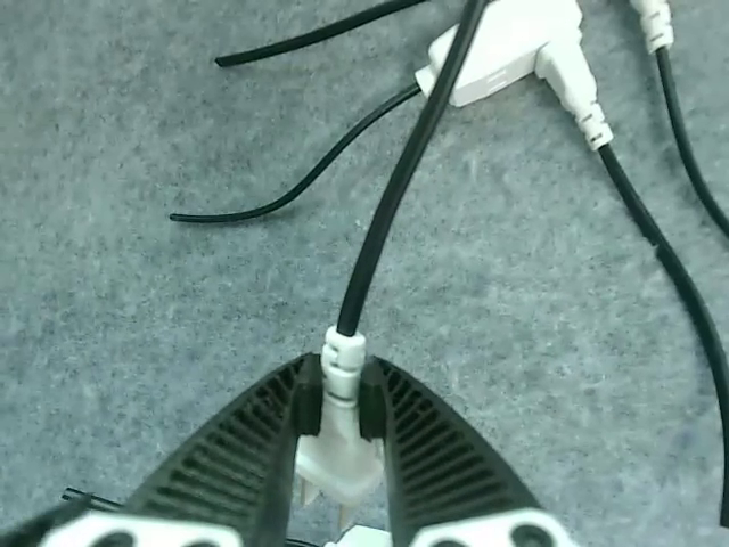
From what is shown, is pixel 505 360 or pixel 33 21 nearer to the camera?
pixel 505 360

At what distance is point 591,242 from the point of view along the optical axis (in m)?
0.181

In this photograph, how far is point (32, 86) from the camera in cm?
26.4

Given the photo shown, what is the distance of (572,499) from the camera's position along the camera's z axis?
17.8 centimetres

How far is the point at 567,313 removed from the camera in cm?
18.1

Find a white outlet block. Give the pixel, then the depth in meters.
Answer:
(500, 45), 0.168 meters

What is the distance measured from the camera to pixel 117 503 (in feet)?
0.769

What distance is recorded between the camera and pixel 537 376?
183mm

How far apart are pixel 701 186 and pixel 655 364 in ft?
0.197

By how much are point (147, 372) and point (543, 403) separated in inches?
6.70

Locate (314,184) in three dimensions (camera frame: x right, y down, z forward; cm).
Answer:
(-2.6, -3.7, 21.3)

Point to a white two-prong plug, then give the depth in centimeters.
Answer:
[336,457], 13.0 centimeters

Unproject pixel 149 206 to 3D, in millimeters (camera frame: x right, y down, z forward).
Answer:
(-105, -31, 237)

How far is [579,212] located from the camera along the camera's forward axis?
0.599 feet

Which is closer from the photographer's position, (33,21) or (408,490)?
(408,490)

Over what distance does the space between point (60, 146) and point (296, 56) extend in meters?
0.131

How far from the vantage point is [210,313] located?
0.737 feet

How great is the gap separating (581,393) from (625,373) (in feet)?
0.053
